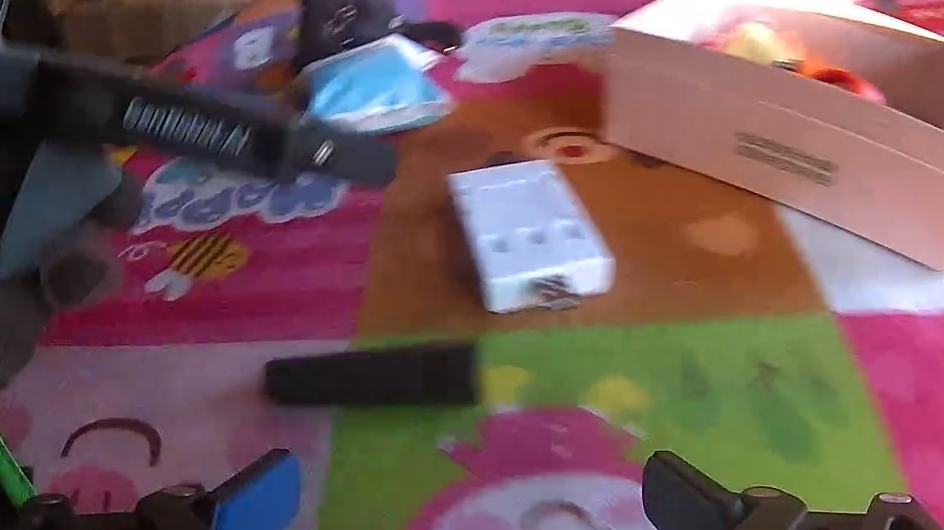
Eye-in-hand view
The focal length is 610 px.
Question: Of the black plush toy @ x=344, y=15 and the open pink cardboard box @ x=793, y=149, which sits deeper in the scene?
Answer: I'd go with the black plush toy.

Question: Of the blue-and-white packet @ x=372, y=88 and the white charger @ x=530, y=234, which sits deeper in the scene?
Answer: I'd go with the blue-and-white packet.

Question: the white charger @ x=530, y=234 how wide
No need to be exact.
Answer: Around 5 centimeters, I'd say.

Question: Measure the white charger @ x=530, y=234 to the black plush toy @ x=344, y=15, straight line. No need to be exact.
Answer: My estimate is 23 centimeters.

